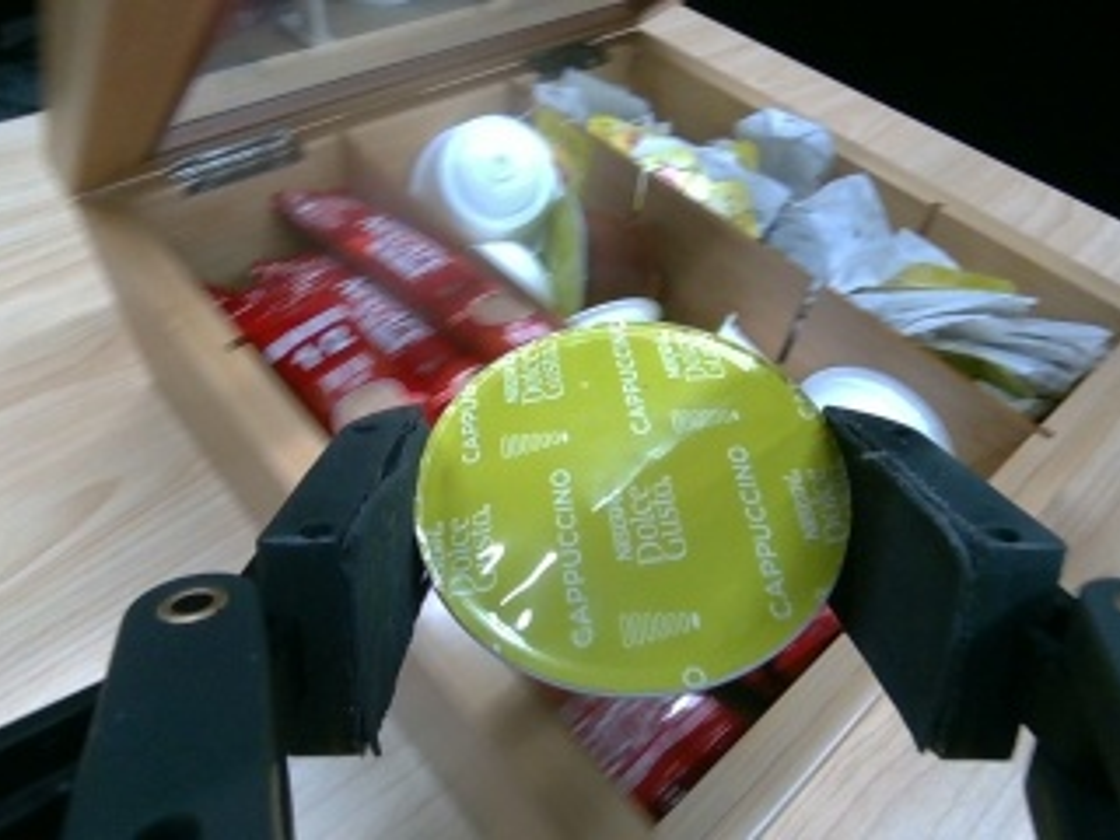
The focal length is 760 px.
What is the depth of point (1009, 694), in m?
0.064
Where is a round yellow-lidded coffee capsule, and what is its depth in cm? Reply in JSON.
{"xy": [635, 491], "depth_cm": 8.0}
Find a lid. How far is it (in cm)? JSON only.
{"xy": [173, 71], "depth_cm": 17.5}
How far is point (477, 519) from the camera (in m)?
0.080
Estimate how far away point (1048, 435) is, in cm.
18.4
